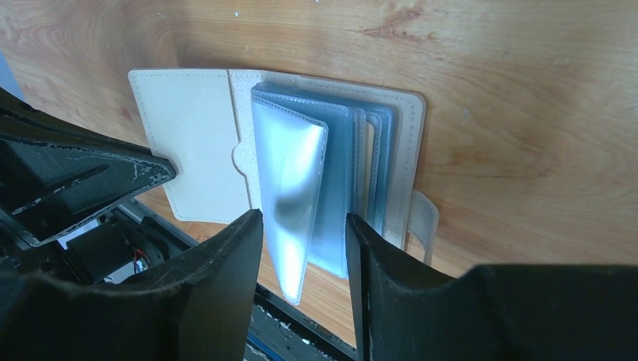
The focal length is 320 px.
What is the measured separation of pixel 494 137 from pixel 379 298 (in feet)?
0.250

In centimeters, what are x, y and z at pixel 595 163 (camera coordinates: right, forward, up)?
(8.4, 9.5, 0.5)

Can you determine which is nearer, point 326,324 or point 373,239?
point 373,239

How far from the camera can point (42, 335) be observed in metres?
0.035

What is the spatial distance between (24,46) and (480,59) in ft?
1.646

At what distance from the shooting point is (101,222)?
443 mm

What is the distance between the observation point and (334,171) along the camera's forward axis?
13.9 centimetres

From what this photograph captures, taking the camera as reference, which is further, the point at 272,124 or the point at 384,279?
the point at 272,124

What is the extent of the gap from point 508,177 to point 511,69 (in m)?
0.037

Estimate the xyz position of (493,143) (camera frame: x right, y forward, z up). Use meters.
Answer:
(0.061, 0.110, 0.012)

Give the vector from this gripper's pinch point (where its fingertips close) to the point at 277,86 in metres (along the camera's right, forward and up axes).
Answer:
(-0.012, 0.007, 0.062)

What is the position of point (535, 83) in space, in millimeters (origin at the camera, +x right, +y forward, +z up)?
(66, 96, 28)

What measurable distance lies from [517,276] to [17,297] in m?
0.051

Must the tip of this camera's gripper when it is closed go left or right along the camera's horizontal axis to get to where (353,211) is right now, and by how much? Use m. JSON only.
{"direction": "right", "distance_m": 0.023}

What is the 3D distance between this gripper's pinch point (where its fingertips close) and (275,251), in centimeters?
2.8

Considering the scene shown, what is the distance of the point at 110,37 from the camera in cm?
24.3

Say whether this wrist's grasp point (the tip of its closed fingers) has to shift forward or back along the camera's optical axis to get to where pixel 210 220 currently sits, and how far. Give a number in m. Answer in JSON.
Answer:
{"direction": "forward", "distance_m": 0.070}

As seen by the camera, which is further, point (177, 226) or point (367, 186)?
point (177, 226)

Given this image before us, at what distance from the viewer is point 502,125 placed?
10.6 cm

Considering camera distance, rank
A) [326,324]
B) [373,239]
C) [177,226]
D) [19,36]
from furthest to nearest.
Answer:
[19,36] > [177,226] > [326,324] > [373,239]

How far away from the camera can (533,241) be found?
11.7cm

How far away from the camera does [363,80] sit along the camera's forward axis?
0.428 feet

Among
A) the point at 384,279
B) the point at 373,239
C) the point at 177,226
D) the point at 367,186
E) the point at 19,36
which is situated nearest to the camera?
the point at 384,279

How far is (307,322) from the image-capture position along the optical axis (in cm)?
26.5

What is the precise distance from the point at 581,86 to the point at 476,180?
0.140ft

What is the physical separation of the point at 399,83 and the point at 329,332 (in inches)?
7.86

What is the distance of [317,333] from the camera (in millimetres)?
261
